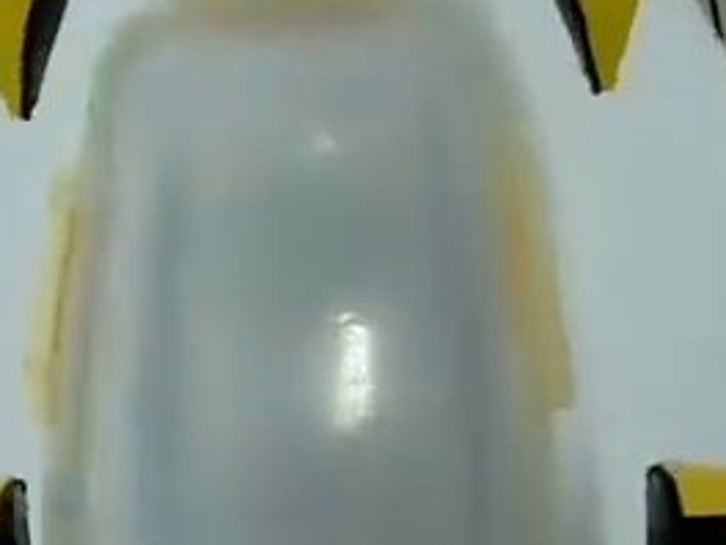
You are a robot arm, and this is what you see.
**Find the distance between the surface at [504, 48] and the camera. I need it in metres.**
0.231 metres

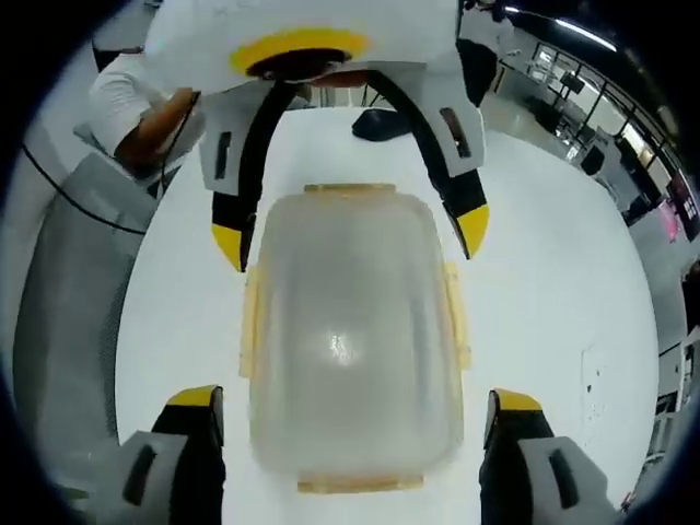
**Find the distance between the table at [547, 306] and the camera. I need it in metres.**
0.198 metres

